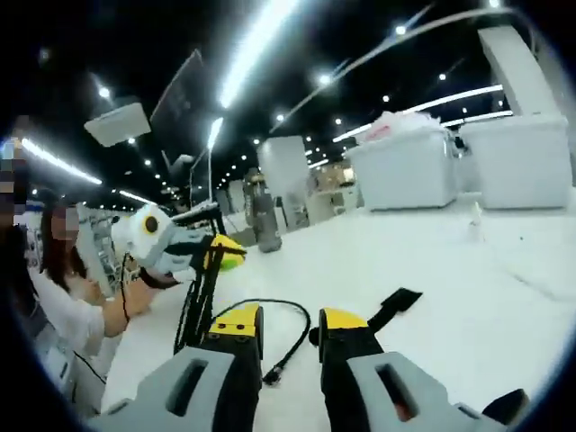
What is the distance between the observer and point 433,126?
423mm

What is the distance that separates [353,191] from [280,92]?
2.355 meters

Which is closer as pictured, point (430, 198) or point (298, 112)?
point (430, 198)

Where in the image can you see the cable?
(290, 355)

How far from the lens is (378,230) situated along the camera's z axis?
472 millimetres

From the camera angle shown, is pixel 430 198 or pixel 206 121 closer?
pixel 430 198

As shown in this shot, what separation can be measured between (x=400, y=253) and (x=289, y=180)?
5.101 metres

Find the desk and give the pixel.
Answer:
(468, 270)

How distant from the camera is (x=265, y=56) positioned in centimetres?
203.5

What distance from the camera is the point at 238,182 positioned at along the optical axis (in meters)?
5.346

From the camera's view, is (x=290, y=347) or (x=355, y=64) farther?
(x=355, y=64)

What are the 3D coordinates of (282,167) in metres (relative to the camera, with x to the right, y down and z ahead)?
(-0.399, -1.373, 5.248)

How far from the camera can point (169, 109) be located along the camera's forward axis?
27.22 inches

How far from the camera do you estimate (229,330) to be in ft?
0.235

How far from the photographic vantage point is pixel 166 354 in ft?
0.475

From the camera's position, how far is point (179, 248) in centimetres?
23.4

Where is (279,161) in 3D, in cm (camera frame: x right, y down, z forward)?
(-47.9, -156.3, 524.9)

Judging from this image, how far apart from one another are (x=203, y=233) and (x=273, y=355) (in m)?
0.182

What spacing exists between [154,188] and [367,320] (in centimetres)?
653.4
